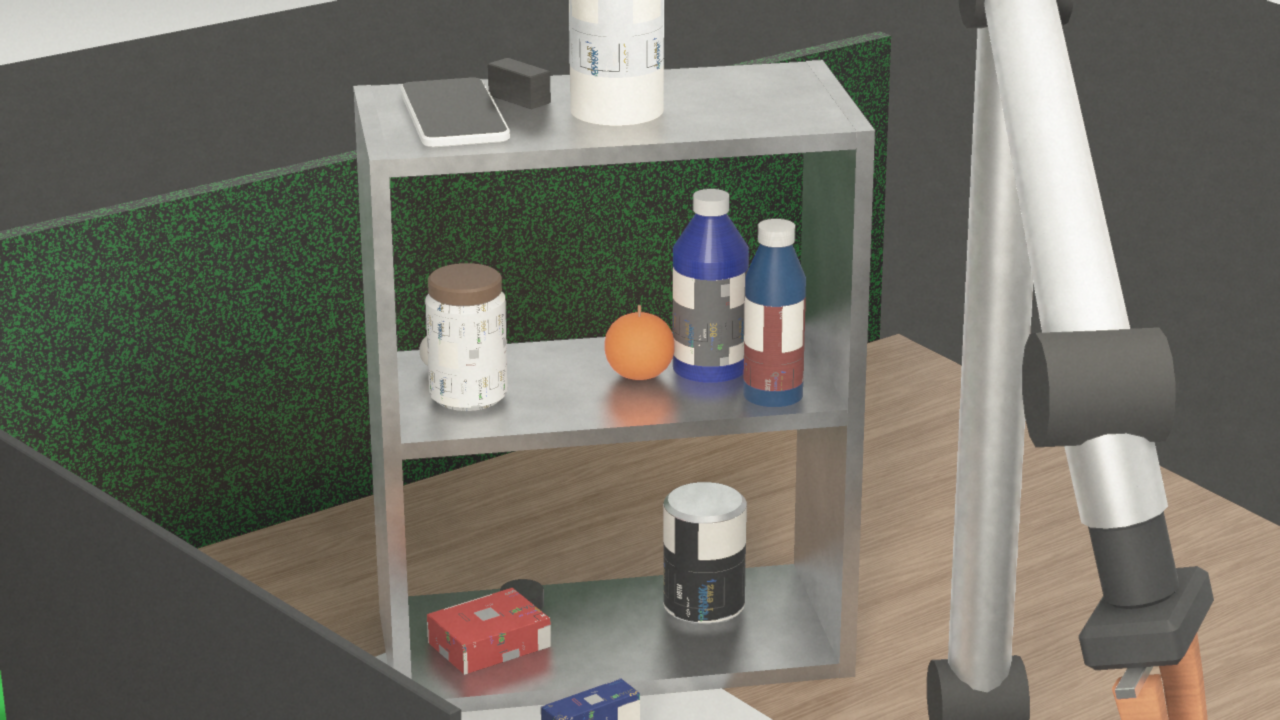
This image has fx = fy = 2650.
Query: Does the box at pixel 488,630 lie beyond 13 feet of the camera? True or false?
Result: False.
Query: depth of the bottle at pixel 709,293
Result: Roughly 7.3 feet from the viewpoint.
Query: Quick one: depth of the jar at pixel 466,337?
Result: 7.2 feet from the camera.
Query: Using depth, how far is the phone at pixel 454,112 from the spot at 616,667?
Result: They're about 1.7 feet apart.
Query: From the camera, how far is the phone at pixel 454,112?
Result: I'd say 7.0 feet.
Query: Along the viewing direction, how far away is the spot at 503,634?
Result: I'd say 7.6 feet.
